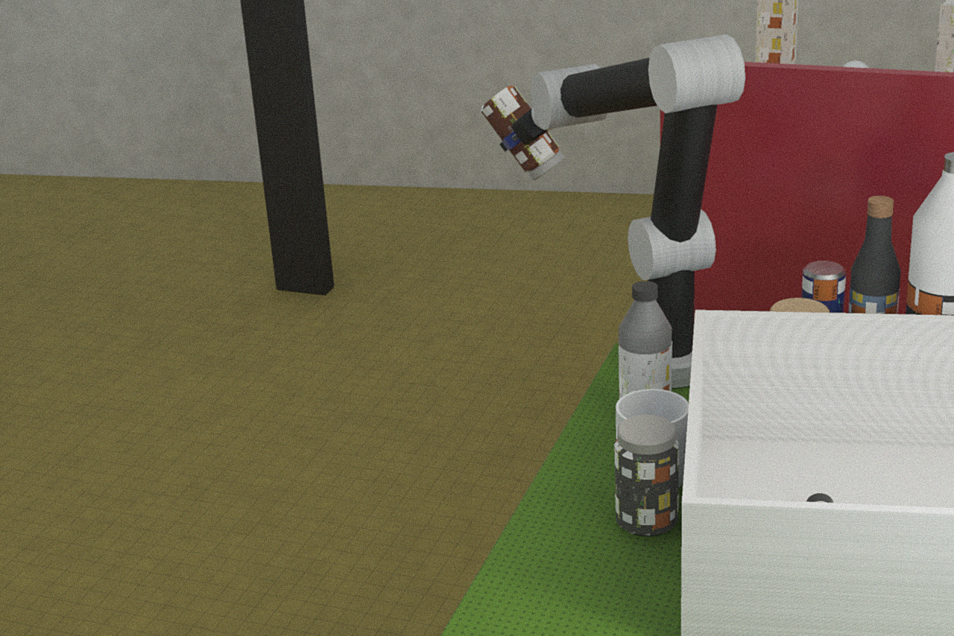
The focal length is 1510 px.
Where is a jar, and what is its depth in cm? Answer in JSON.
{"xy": [646, 475], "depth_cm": 159.4}
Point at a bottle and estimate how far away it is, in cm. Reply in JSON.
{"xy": [645, 343], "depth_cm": 177.2}
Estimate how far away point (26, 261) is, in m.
4.56
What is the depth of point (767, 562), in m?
1.40
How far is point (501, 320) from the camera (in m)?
4.03
